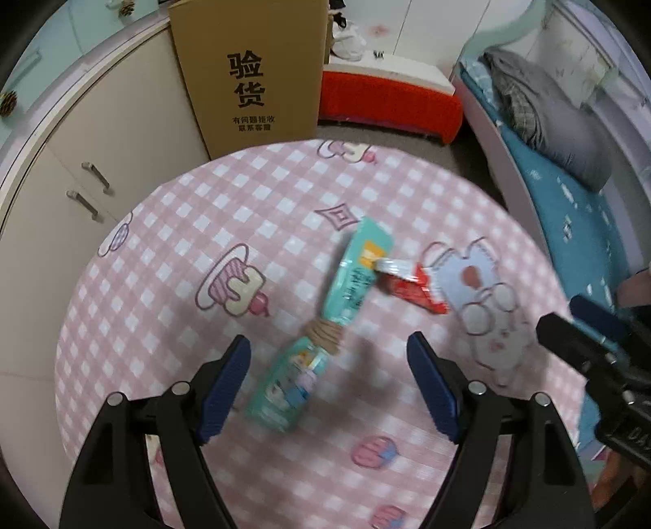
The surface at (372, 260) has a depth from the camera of 15.5 cm.
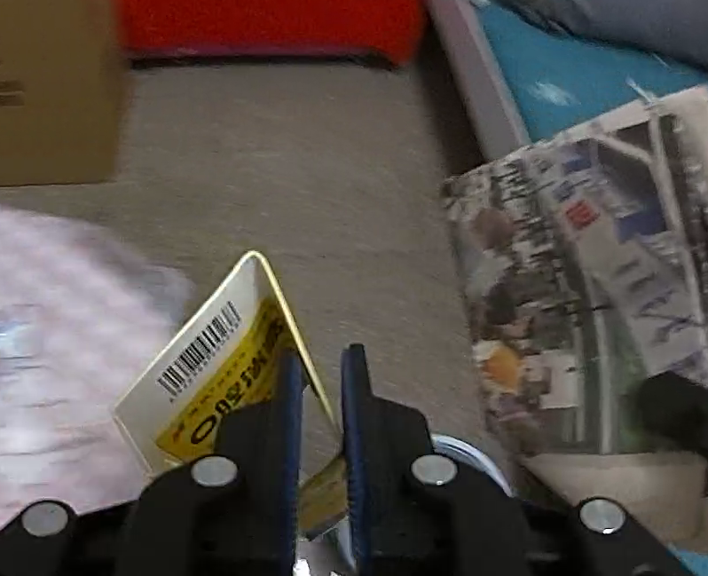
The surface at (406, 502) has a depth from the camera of 8.1 cm.
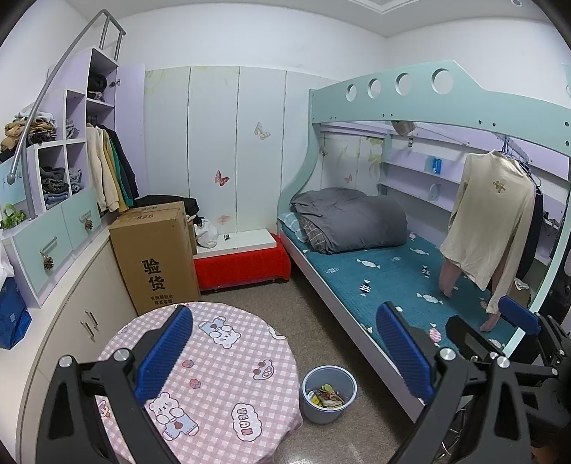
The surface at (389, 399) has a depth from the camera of 92.0 cm.
